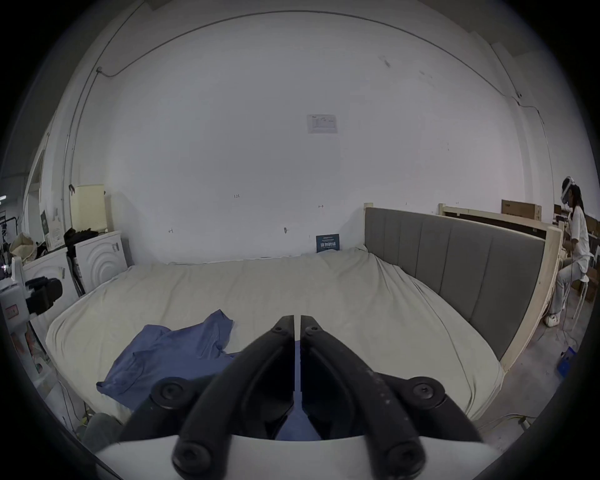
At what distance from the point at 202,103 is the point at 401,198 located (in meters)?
1.82

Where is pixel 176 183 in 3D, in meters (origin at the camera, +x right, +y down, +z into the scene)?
(-0.990, -0.454, 1.154)

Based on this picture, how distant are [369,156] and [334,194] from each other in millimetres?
426

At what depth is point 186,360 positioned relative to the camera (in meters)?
0.35

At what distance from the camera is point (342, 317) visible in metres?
0.52

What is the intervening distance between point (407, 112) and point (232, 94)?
4.939ft

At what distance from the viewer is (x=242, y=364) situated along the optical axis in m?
0.06

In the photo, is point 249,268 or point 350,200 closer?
point 249,268

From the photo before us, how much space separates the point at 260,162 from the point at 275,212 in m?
0.38

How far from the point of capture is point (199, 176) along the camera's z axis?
45.67 inches

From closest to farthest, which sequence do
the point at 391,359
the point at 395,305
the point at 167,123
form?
the point at 391,359 → the point at 395,305 → the point at 167,123

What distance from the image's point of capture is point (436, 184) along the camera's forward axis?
4.151 feet

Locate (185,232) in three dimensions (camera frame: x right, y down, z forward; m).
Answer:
(-0.926, -0.066, 1.241)

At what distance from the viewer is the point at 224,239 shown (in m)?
1.27

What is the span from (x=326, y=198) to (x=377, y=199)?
0.41 meters

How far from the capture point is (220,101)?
1028mm

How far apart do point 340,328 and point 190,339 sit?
1.536ft

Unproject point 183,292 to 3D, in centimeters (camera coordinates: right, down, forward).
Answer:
(-57.0, 25.4, 72.0)

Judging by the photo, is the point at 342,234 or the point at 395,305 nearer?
the point at 395,305

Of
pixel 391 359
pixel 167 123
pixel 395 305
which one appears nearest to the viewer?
pixel 391 359

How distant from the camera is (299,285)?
0.76 m

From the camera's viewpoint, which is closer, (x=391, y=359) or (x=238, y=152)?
(x=391, y=359)

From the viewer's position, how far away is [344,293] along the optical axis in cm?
65.8
